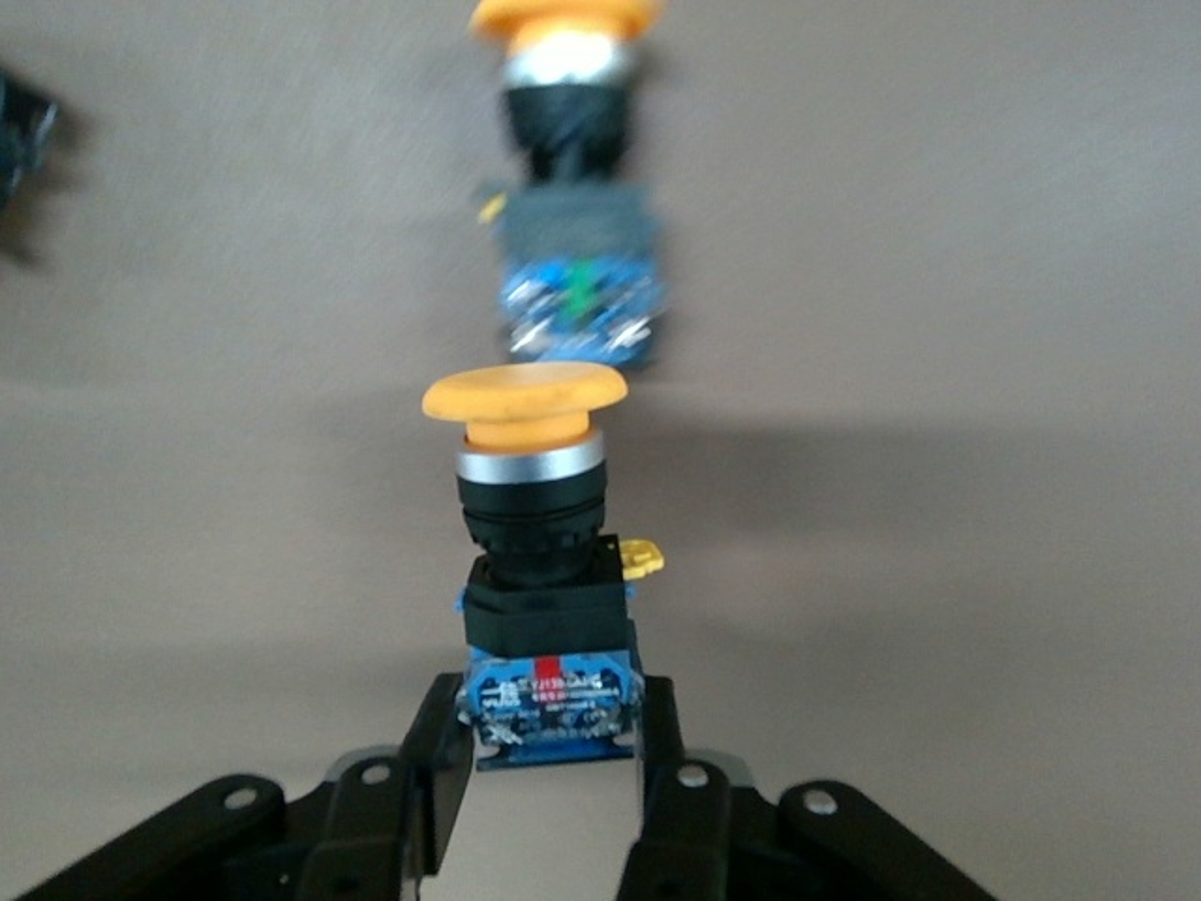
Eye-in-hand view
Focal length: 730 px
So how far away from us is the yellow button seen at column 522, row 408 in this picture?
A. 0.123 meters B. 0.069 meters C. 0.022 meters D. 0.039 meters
A
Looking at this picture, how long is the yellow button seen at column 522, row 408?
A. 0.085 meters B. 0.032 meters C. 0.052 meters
B
